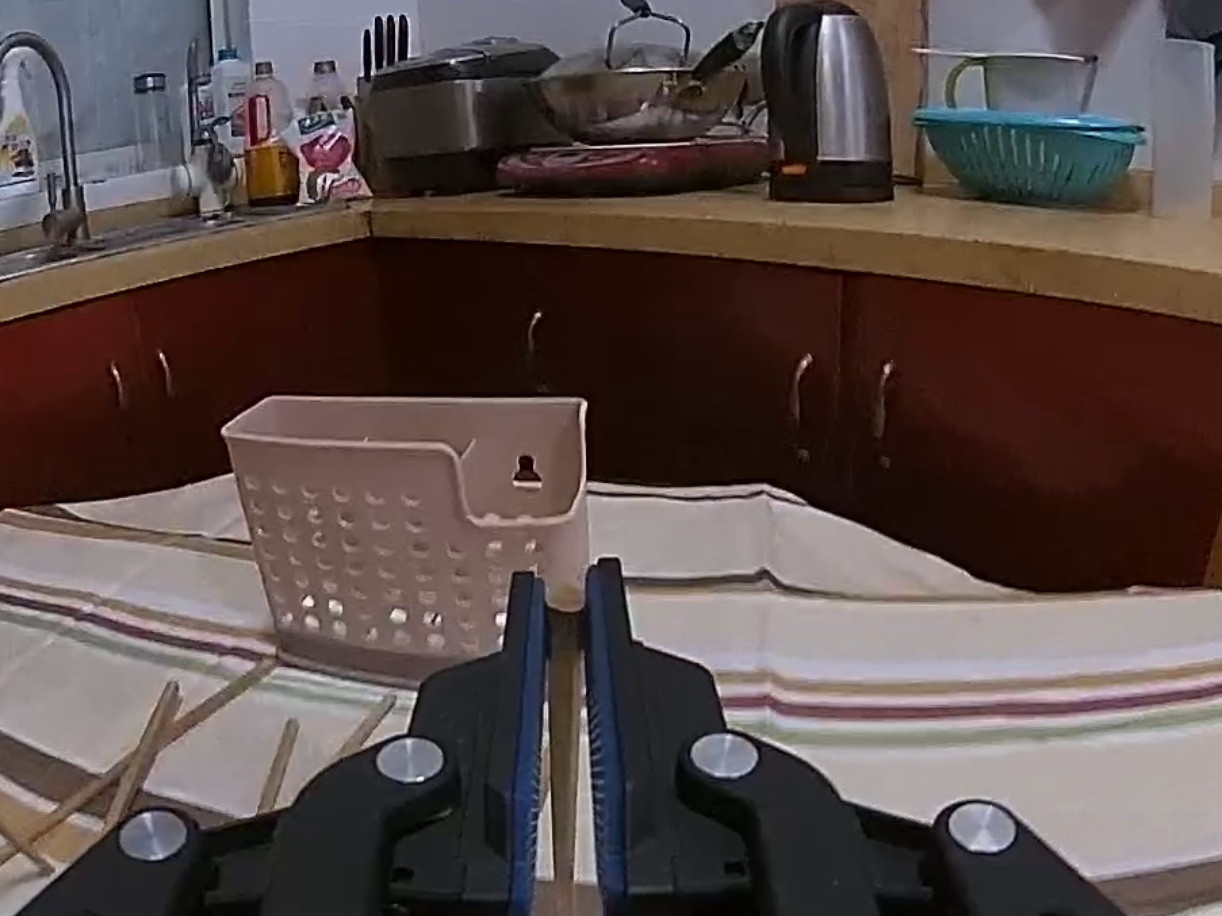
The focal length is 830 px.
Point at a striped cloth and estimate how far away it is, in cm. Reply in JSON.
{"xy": [1149, 731], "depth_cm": 32.1}
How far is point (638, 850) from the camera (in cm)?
6.5
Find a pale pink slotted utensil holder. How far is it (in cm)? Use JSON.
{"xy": [397, 517], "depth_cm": 39.6}
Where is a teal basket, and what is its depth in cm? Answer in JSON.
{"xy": [1006, 157], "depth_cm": 83.1}
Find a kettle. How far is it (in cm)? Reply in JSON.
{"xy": [826, 89], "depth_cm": 82.6}
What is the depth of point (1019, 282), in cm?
58.8
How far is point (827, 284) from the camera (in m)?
0.719
